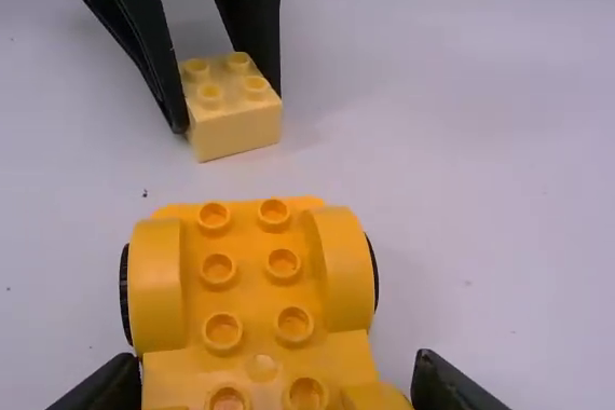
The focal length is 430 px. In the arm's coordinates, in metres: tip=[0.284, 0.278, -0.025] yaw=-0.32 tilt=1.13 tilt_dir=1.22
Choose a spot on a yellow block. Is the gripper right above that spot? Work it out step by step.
Yellow block: at (233, 105)
Going straight down, the gripper lands at: (275, 375)
Offset right in the image ≈ -0.015 m
Offset up in the image ≈ 0.090 m
Image right, in the arm's axes = (cos(yaw), sin(yaw)) = (cos(-0.32), sin(-0.32)) = (0.949, -0.315)
Image up, in the arm's axes = (-sin(yaw), cos(yaw)) = (0.315, 0.949)
Move = offset right × image right + offset up × image up = -0.015 × (0.949, -0.315) + 0.090 × (0.315, 0.949) = (0.014, 0.090) m
New position = tip + move = (0.284, 0.278) + (0.014, 0.090) = (0.298, 0.368) m
Distance to move = √(0.014² + 0.090²) = 0.091 m
Lined up (within 0.02 m)? 0.091 ≥ 0.02, so no
